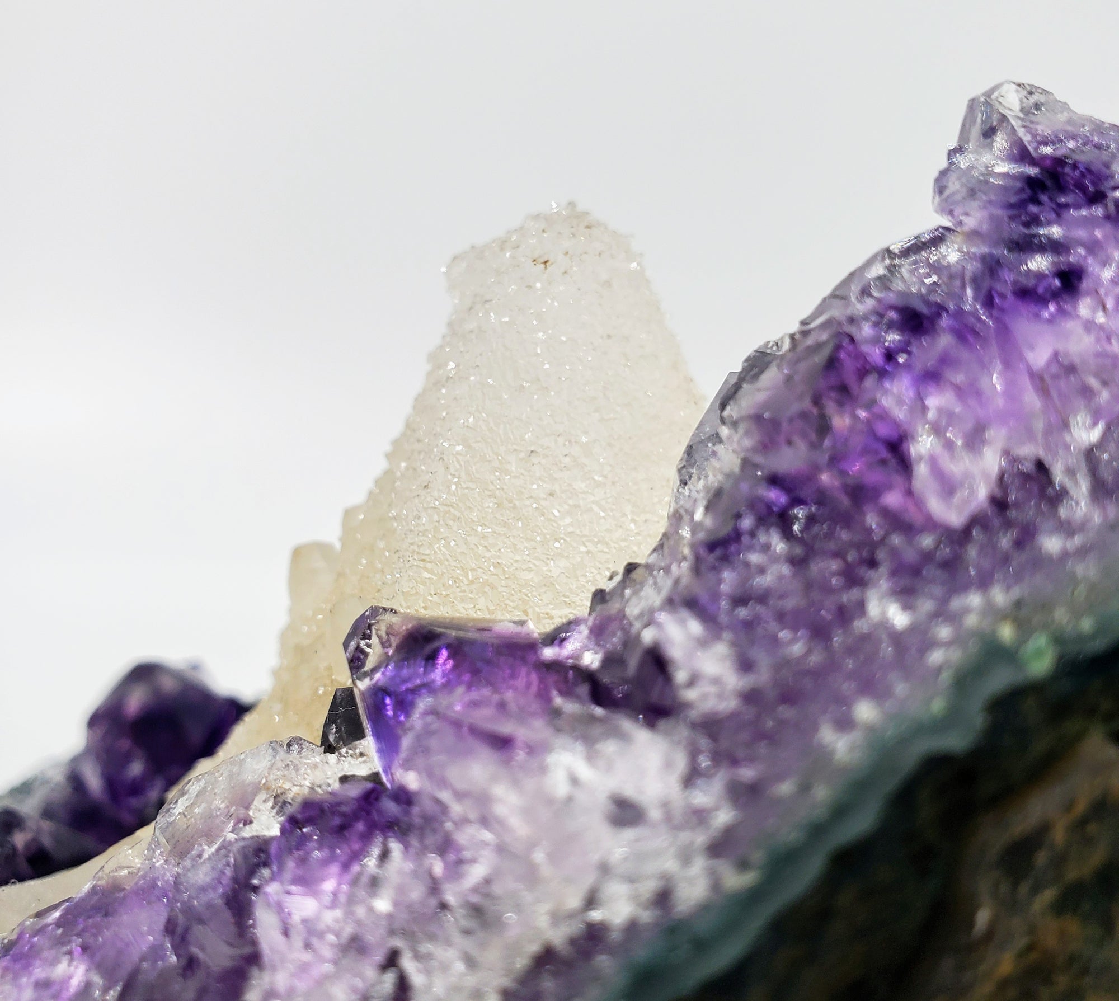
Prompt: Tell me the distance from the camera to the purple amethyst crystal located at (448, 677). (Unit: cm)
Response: 9.1 cm.

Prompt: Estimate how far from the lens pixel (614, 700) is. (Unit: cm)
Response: 8.8 cm.

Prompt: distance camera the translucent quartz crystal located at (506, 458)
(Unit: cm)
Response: 13.4 cm.

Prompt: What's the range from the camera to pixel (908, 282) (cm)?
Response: 9.3 cm.

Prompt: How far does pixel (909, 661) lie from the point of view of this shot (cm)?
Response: 8.7 cm.

